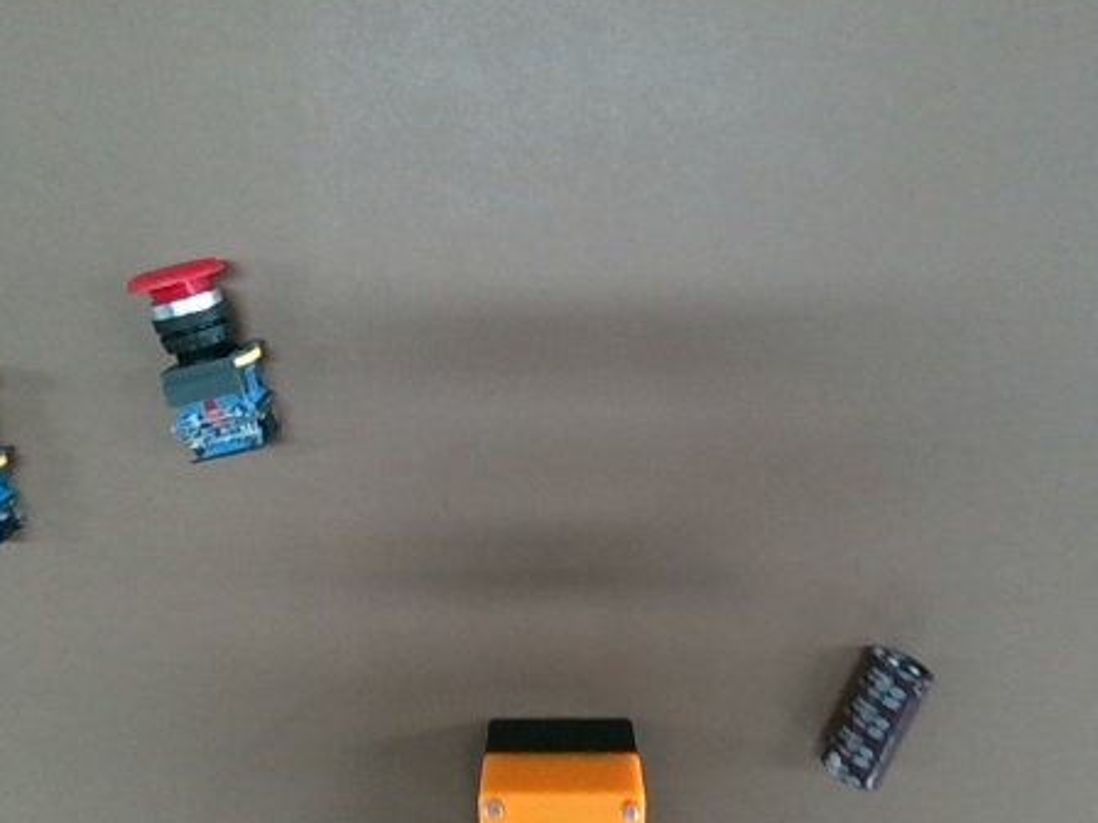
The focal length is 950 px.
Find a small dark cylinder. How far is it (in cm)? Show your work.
Pixel: (876, 716)
Opposite edges: (840, 780), (903, 653)
Size in pixels = sqrt((903 - 840)**2 + (780 - 653)**2) = 142 px
True size ~ 6.7 cm
Distance from the camera = focal length * true size / size in pixels = 950 * 6.7 / 142 = 44.8 cm
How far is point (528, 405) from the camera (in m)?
0.41
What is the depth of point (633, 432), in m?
0.42
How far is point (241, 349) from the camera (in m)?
0.39
